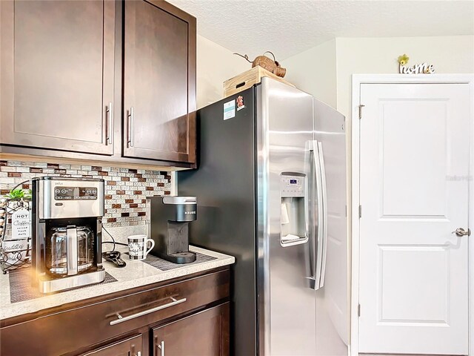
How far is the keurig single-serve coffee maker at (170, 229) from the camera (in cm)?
148.9
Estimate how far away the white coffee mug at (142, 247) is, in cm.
148.0
